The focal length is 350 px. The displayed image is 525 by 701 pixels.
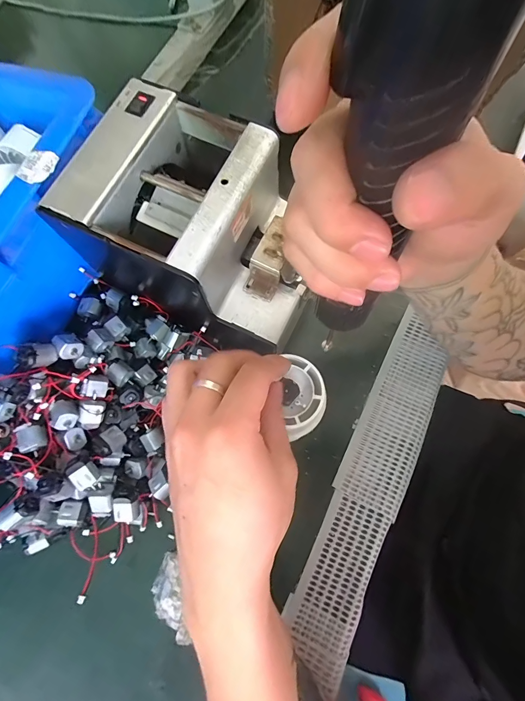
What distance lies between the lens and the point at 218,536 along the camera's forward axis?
0.174 meters

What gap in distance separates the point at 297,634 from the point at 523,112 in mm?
621

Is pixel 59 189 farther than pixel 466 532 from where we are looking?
No

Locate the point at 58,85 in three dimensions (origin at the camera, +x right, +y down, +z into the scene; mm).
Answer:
(-157, -204, 268)

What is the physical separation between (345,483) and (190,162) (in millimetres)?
312

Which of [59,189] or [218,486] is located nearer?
[218,486]

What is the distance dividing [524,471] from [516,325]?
0.490ft

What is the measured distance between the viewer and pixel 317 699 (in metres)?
0.209

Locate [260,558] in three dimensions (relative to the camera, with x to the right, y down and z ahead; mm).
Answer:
(-1, 106, 178)

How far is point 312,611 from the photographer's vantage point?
28.4cm

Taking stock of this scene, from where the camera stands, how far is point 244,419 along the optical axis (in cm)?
18.0

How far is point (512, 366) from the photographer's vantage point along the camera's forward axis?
29.0 cm

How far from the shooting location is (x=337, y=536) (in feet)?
0.998

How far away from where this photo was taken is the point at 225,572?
174 mm

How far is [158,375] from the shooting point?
1.058 ft

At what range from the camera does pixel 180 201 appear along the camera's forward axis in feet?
0.835

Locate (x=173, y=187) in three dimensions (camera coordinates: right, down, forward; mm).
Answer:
(-64, -117, 250)

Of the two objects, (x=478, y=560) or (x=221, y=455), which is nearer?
(x=221, y=455)

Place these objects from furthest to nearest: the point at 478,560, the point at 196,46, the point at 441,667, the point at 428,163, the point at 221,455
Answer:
the point at 196,46 > the point at 441,667 > the point at 478,560 > the point at 221,455 > the point at 428,163

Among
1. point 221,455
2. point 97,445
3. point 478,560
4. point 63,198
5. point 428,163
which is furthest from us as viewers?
point 478,560

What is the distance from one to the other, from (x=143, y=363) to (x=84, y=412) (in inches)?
2.62

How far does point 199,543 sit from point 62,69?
53.56 inches

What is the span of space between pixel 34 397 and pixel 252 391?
20.0 centimetres
